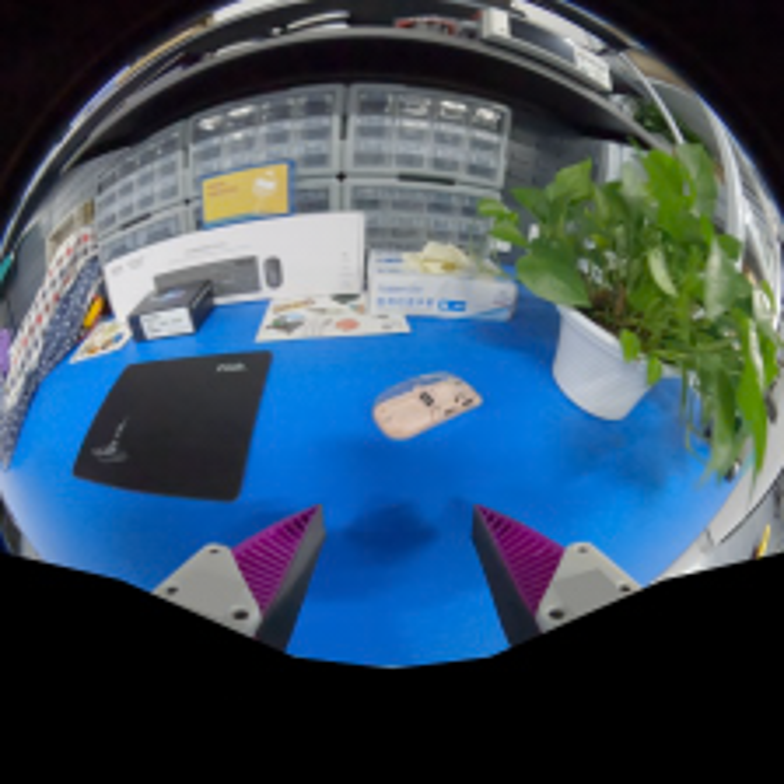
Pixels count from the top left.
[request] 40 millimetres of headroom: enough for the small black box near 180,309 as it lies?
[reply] No.
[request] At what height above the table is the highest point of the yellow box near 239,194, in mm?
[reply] 222
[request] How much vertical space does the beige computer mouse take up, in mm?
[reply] 17
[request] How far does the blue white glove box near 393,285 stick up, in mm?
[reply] 70
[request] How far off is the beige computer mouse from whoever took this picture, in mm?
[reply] 290
